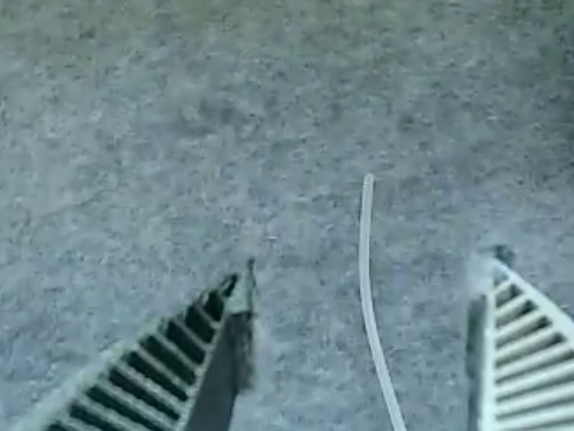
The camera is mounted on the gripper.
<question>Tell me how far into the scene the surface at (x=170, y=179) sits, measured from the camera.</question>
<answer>around 11.0 inches</answer>
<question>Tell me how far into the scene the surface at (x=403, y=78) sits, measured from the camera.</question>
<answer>around 11.3 inches</answer>
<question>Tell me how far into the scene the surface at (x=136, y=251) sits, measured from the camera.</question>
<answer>around 10.4 inches</answer>
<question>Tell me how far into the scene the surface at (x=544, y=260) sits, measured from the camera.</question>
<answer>around 9.6 inches</answer>
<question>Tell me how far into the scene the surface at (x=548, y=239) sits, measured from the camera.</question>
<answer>around 9.7 inches</answer>
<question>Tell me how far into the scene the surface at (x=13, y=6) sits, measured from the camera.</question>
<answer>around 13.3 inches</answer>
